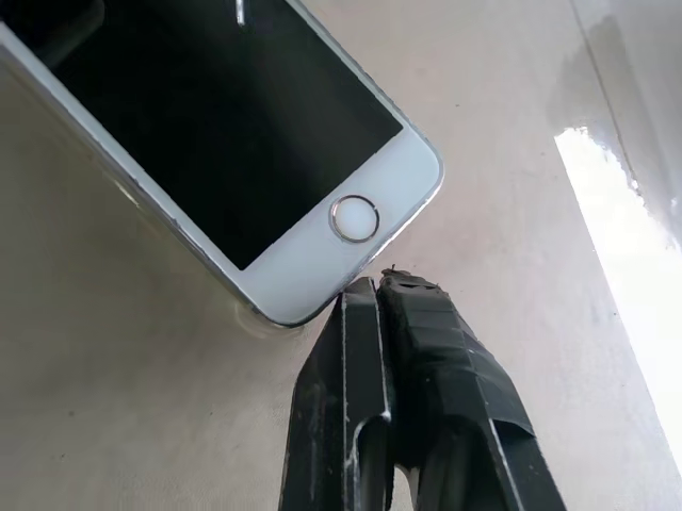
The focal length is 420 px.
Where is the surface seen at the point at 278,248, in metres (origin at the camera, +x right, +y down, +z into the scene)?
(-0.012, -0.001, 0.091)

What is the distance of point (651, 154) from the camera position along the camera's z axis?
0.588ft

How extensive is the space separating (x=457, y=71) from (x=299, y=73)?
0.07 metres

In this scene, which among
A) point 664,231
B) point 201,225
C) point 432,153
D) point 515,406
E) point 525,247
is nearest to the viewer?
point 515,406

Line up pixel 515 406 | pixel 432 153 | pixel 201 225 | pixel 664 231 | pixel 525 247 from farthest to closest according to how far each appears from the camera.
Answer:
pixel 664 231 → pixel 525 247 → pixel 432 153 → pixel 201 225 → pixel 515 406

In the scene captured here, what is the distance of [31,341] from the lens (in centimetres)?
8.3

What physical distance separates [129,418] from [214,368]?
2.0 centimetres

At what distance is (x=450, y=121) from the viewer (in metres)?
0.13

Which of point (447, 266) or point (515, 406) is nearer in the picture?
point (515, 406)

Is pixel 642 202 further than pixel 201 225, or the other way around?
pixel 642 202

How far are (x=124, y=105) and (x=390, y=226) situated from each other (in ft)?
0.20

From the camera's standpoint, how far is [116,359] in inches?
3.46

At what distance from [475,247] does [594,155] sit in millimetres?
77

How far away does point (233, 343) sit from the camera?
0.10 meters

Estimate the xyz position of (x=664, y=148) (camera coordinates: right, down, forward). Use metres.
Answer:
(0.145, -0.047, 0.184)

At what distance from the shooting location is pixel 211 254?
0.279 ft

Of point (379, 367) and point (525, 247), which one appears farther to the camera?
point (525, 247)

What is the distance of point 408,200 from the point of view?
10.3 centimetres

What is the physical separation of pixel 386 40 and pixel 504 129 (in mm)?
50

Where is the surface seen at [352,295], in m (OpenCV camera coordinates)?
(0.003, 0.008, 0.082)

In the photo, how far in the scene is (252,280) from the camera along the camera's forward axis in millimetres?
87

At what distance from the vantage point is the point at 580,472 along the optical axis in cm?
12.9
